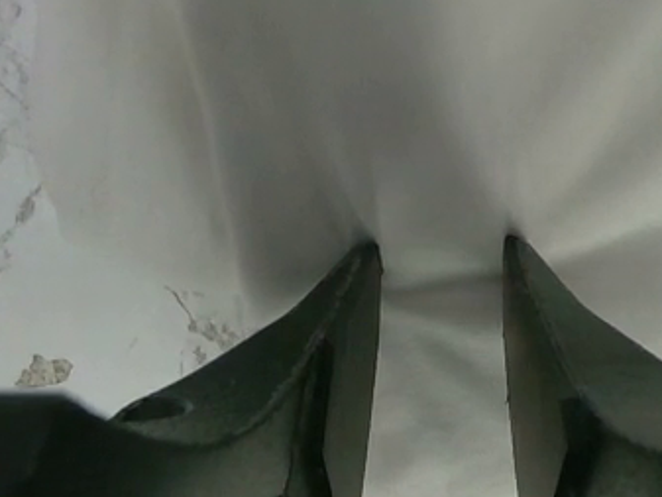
| the surface at (73, 118) camera distance | 14.3 cm. |
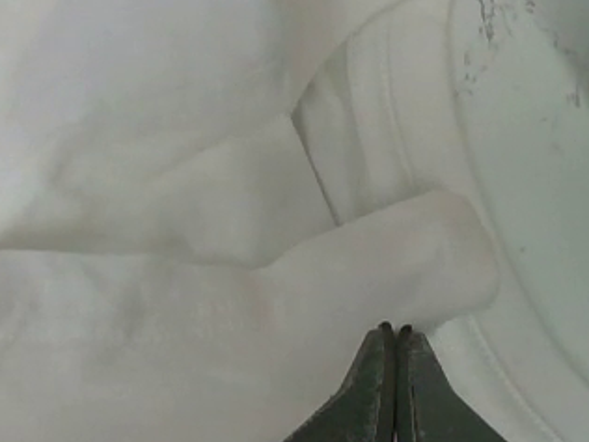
| the surface at (295, 71) camera distance | 19.8 cm. |
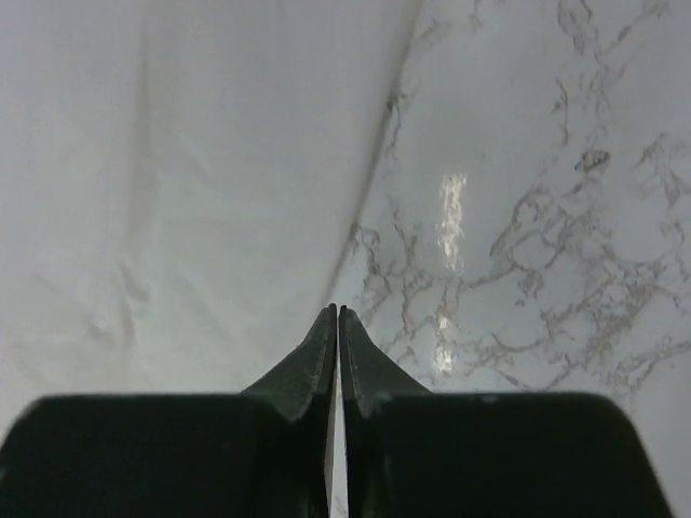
| the surface at (427, 140) camera distance | 16.7 cm. |
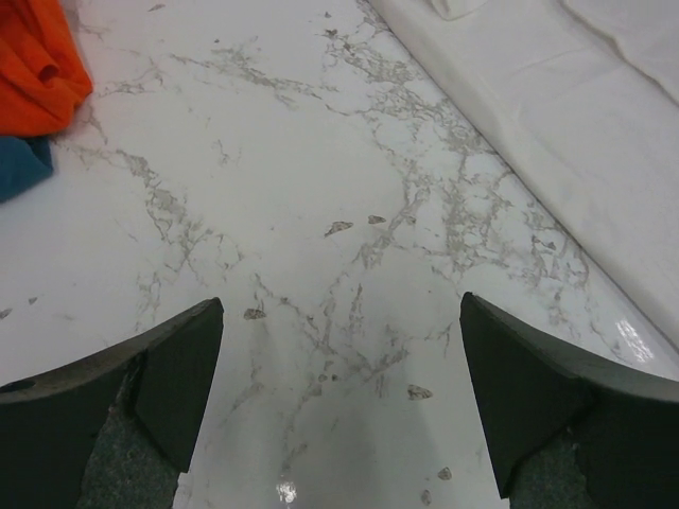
| the surface at (137, 73) camera distance | 27.3 cm. |
